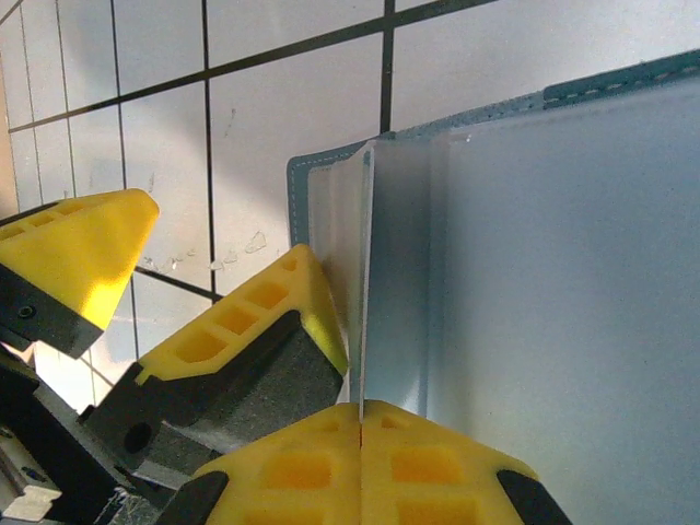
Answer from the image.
To aim the arm at the holder @ [547, 219], jog it 4.2 cm right and 3.9 cm up.
Relative to the gripper's fingertips, the thin pale sheet @ [363, 275] is positioned 0.1 cm right, 2.5 cm up and 2.2 cm forward.
The along-axis distance from the fingertips to the holder @ [547, 219] works out to 2.3 cm.
